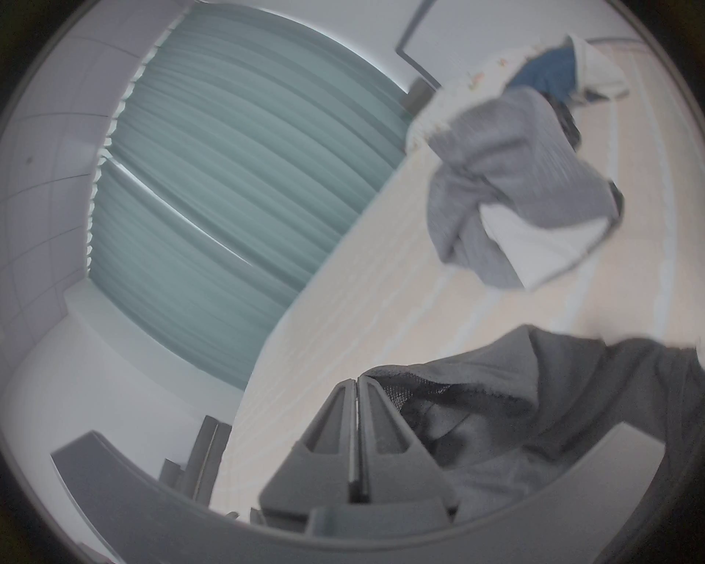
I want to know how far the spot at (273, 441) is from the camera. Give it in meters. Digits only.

0.354

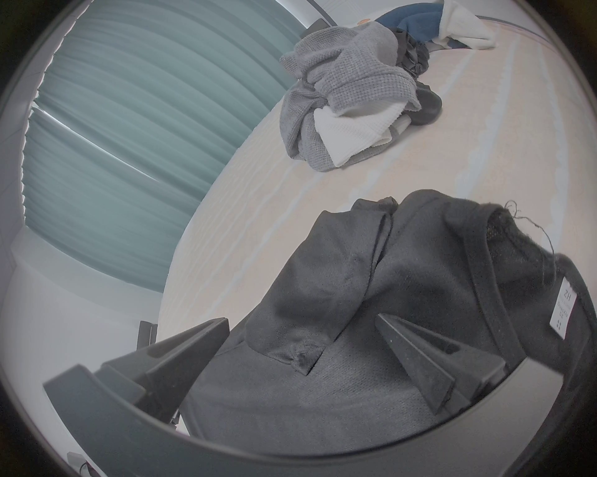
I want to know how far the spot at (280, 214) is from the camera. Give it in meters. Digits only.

0.225

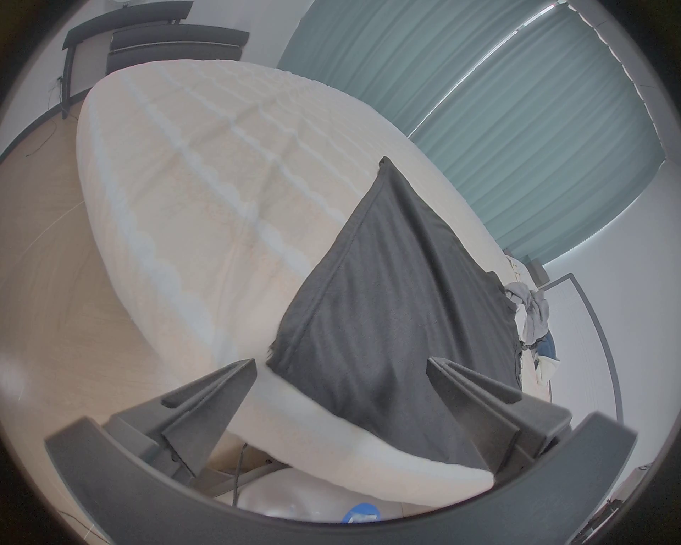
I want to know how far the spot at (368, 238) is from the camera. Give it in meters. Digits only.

0.186

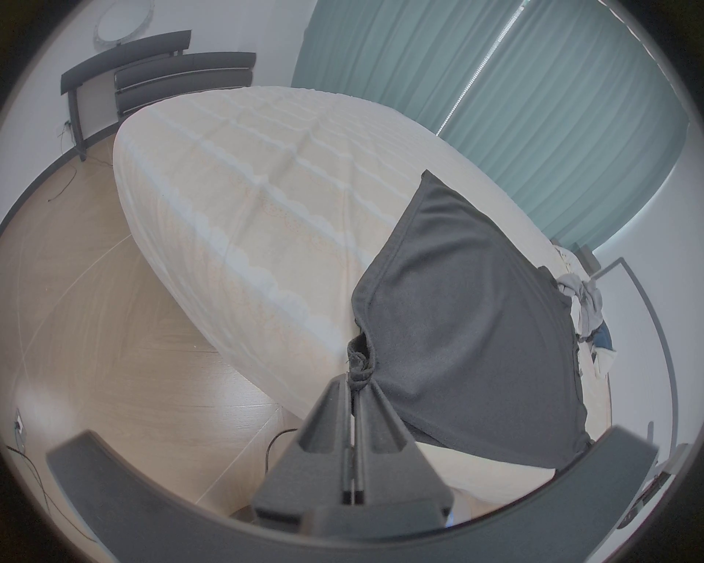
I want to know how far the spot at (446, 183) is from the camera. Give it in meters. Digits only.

0.398

